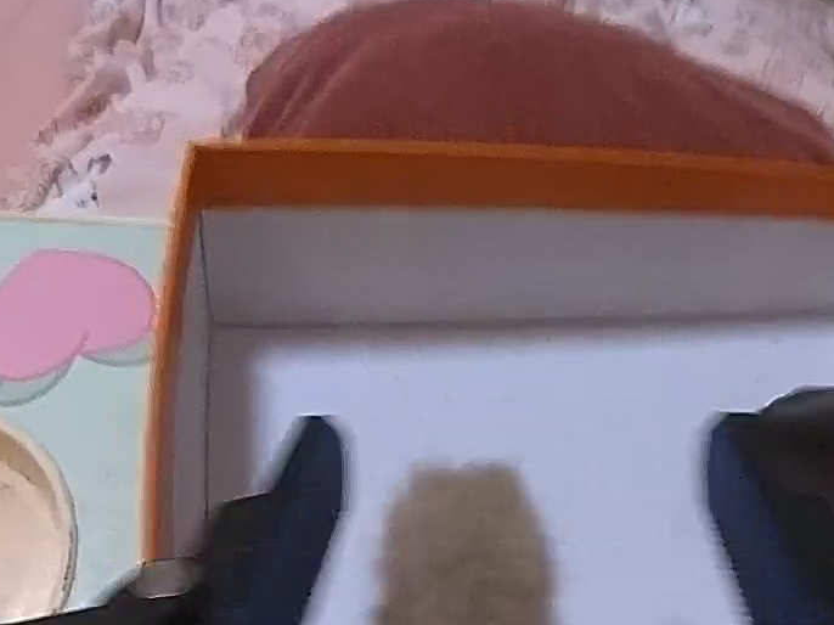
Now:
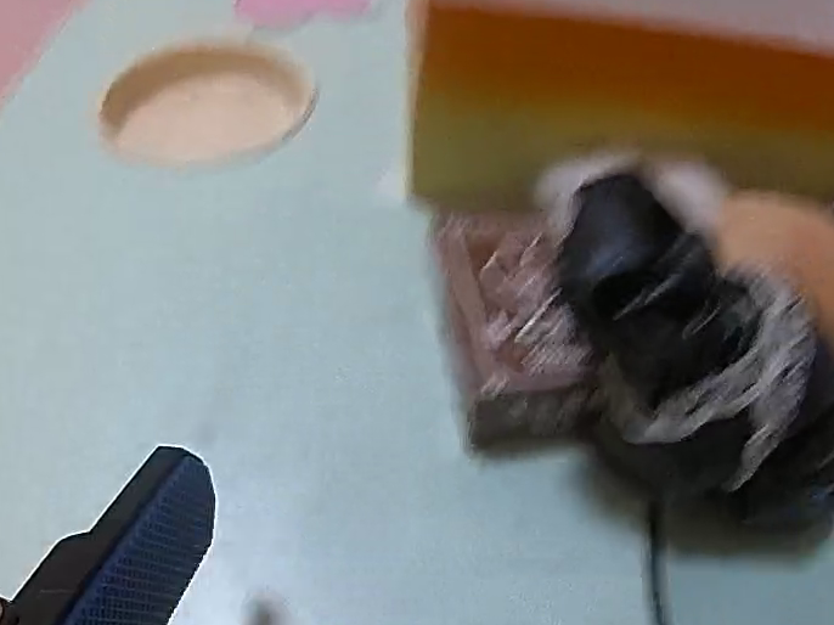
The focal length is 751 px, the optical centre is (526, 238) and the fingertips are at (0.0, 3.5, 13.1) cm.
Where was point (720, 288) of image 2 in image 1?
out of view
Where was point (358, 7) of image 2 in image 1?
[137, 326]
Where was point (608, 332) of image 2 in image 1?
out of view
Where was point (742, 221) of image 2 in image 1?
out of view
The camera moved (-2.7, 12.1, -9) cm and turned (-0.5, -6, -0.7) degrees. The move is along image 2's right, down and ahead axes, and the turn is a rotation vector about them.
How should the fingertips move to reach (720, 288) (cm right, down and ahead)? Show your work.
In image 1: out of view, so can't triangulate
Depth by eye: about 13.6 cm
Right of the camera = (x - centre x) * depth / focal length = (720 - 526) * 13.6 / 751 = 3.5 cm
Down from the camera = (y - centre y) * depth / focal length = (288 - 238) * 13.6 / 751 = 0.9 cm
Offset = (right, down, depth) - fingertips = (3.5, 0.9, 13.6) - (0.0, 3.5, 13.1) = (3.5, -2.6, 0.5) cm
Would closing now pinch that exact spot? no
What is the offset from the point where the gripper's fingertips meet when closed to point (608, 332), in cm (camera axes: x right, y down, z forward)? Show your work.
In image 1: out of view, so can't triangulate
Depth by eye: about 12.7 cm
Right of the camera = (x - centre x) * depth / focal length = (608 - 526) * 12.7 / 751 = 1.4 cm
Down from the camera = (y - centre y) * depth / focal length = (332 - 238) * 12.7 / 751 = 1.6 cm
Offset = (right, down, depth) - fingertips = (1.4, 1.6, 12.7) - (0.0, 3.5, 13.1) = (1.4, -1.9, -0.4) cm
Would closing now pinch that exact spot? no
